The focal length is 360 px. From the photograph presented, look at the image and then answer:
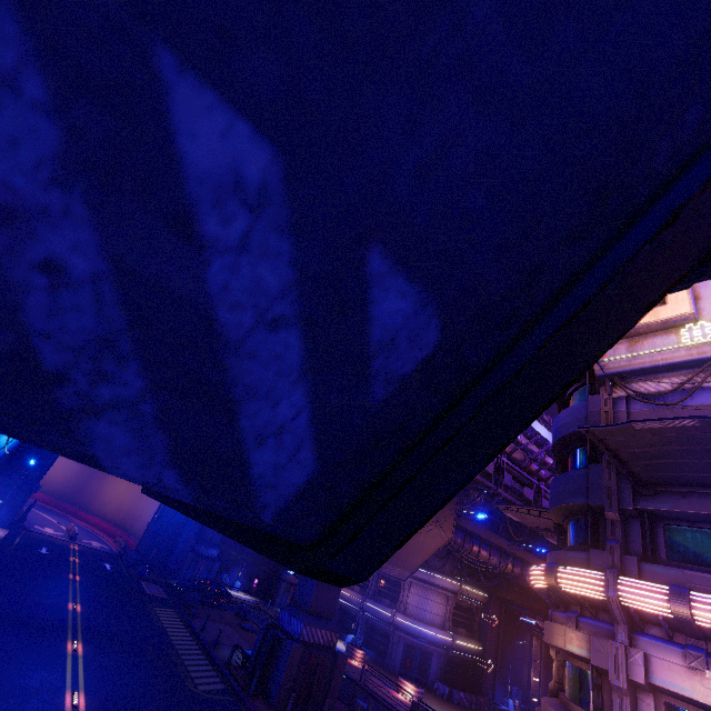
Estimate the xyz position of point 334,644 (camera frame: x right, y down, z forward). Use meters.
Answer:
(-1.23, 17.26, 21.20)

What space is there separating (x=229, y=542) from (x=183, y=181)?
54206 millimetres

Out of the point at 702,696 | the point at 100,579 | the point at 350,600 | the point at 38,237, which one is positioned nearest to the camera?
the point at 38,237

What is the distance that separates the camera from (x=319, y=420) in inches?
31.7

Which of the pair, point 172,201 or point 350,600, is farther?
point 350,600

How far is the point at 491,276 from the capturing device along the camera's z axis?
0.74 m

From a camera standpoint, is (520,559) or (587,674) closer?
(587,674)

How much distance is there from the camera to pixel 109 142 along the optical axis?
20.5 inches

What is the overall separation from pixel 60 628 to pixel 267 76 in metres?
27.9

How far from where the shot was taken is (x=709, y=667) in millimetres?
9172

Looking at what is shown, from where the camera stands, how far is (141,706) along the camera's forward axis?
1462 centimetres

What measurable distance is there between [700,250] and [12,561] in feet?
129

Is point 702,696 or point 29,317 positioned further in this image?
point 702,696

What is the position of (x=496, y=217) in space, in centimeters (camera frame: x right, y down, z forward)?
(27, -27, 69)

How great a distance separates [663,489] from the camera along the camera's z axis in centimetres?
1155

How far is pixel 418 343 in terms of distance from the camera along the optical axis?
30.5 inches

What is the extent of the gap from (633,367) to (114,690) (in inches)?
982

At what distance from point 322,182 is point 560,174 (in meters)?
0.46

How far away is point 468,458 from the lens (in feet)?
2.84

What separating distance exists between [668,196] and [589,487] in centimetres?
1582

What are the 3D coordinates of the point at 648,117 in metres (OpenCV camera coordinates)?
(0.55, -0.45, 0.67)

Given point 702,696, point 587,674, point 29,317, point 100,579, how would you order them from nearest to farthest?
point 29,317 < point 702,696 < point 587,674 < point 100,579

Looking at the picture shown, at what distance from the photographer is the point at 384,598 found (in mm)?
38781
